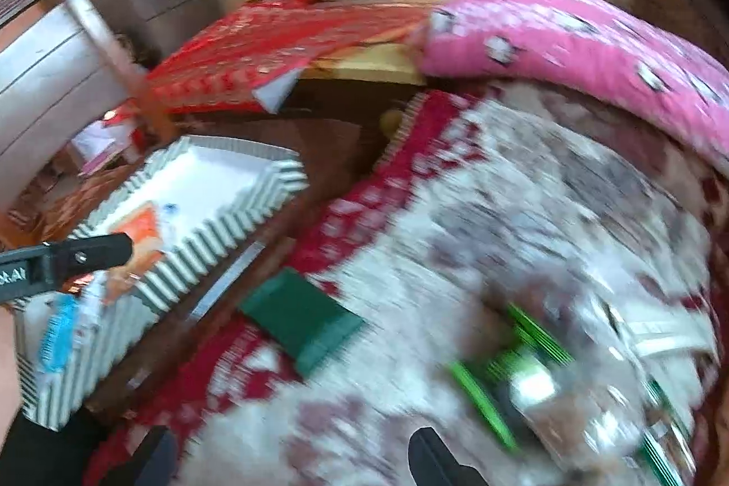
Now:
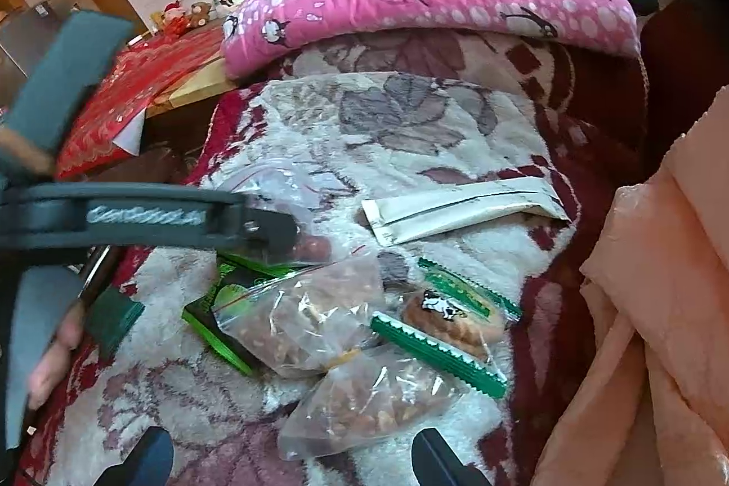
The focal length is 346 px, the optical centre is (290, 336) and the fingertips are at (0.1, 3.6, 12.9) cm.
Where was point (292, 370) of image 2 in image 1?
[566, 464]
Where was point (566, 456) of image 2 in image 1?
out of view
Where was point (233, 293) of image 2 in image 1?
[527, 367]
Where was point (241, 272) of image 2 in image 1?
[530, 342]
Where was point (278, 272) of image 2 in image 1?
[559, 355]
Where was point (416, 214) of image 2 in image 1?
[648, 330]
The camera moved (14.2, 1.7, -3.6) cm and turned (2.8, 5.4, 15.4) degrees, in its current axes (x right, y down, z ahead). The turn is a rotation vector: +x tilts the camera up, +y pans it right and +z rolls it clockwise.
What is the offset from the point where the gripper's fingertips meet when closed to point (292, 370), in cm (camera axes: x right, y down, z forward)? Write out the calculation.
Match in image 1: (566, 464)
Lens distortion: too large to triangulate
Depth by eye ≈ 17.0 cm
Right of the camera = (x - centre x) · depth / focal length = (292 - 290) · 17.0 / 346 = 0.1 cm
Down from the camera = (y - centre y) · depth / focal length = (370 - 336) · 17.0 / 346 = 1.7 cm
From the fingertips = (right, down, depth) - fingertips = (0.1, 1.7, 17.0) - (0.1, 3.6, 12.9) = (0.0, -1.9, 4.1) cm
Would the fingertips close on that exact spot? no
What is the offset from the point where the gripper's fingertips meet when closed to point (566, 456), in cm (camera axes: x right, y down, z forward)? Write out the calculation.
Match in image 1: out of view, so can't triangulate
Depth by eye ≈ 12.3 cm
Right of the camera ≈ 13.7 cm
Down from the camera ≈ 5.9 cm
From the fingertips = (right, down, depth) - fingertips = (13.7, 5.9, 12.3) - (0.1, 3.6, 12.9) = (13.6, 2.3, -0.6) cm
Would the fingertips close on that exact spot? no
